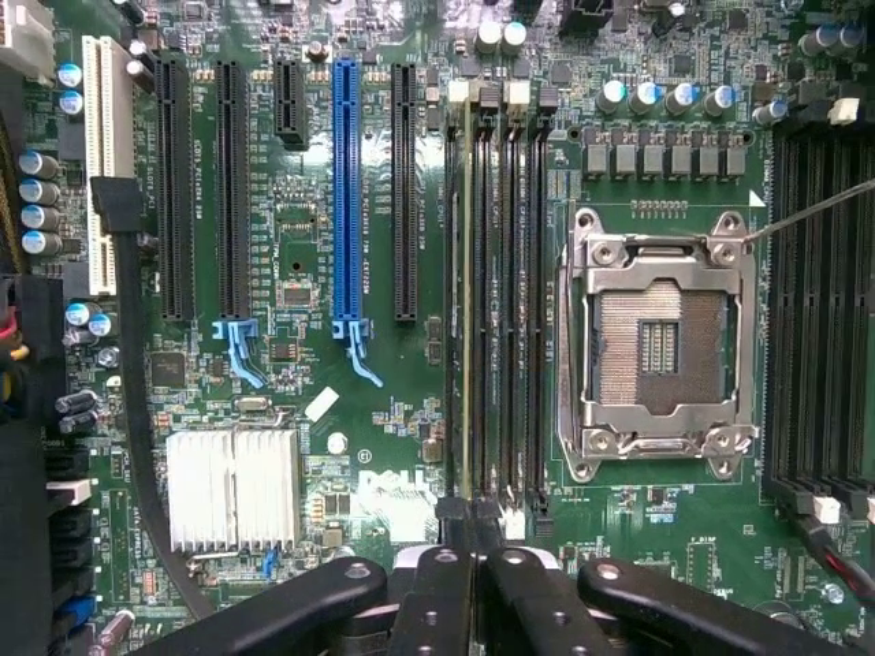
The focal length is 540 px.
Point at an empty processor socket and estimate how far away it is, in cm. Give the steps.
Position in the image: (655, 340)
Edge pixels: (656, 235), (656, 458)
Span in the image = 458 − 235 = 223 px
Physical span ≈ 8.3 cm
Depth = focal length × physical span ÷ span in the image = 540 × 8.3 ÷ 223 = 20.1 cm
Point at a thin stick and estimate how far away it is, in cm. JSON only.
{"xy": [466, 274], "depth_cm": 19.8}
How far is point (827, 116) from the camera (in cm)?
18.7
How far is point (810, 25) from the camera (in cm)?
20.2
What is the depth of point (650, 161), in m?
0.194
